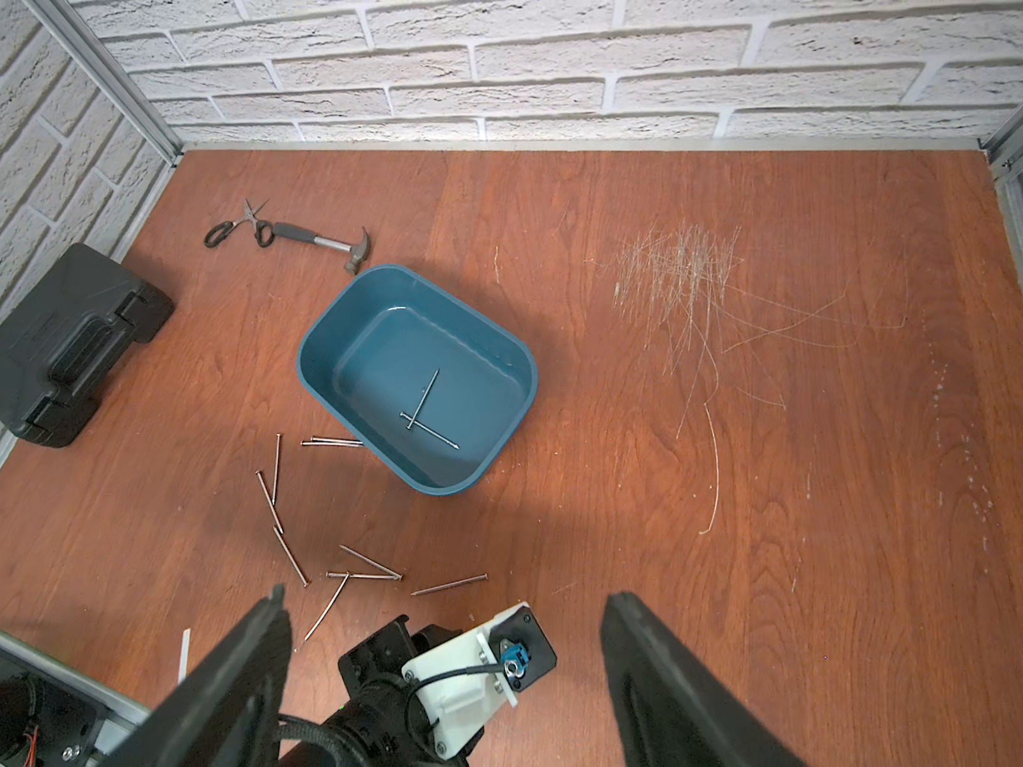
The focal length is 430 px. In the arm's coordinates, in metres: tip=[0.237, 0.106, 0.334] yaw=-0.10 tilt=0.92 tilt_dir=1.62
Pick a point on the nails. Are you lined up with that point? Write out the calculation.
Nails: pixel (449, 585)
Spot straight below the gripper: (522, 604)
Error right in the image ≈ -0.066 m
Error up in the image ≈ 0.015 m
Image right, in the arm's axes = (cos(yaw), sin(yaw)) = (cos(-0.10), sin(-0.10)) = (0.995, -0.100)
Image up, in the arm's axes = (-sin(yaw), cos(yaw)) = (0.100, 0.995)
Move = error right * image right + error up * image up = -0.066 * (0.995, -0.100) + 0.015 * (0.100, 0.995) = (-0.064, 0.022) m
New position = tip + move = (0.237, 0.106) + (-0.064, 0.022) = (0.173, 0.128) m
Length of the move = sqrt((-0.064)^2 + 0.022^2) = 0.068 m
Lined up (within 0.02 m)? 0.068 >= 0.02, so no
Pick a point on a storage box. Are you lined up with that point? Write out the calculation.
Storage box: pixel (399, 333)
Spot straight below the gripper: (522, 604)
Error right in the image ≈ -0.129 m
Error up in the image ≈ 0.272 m
Image right, in the arm's axes = (cos(yaw), sin(yaw)) = (cos(-0.10), sin(-0.10)) = (0.995, -0.100)
Image up, in the arm's axes = (-sin(yaw), cos(yaw)) = (0.100, 0.995)
Move = error right * image right + error up * image up = -0.129 * (0.995, -0.100) + 0.272 * (0.100, 0.995) = (-0.101, 0.284) m
New position = tip + move = (0.237, 0.106) + (-0.101, 0.284) = (0.136, 0.390) m
Length of the move = sqrt((-0.101)^2 + 0.284^2) = 0.301 m
Lined up (within 0.02 m)? 0.301 >= 0.02, so no
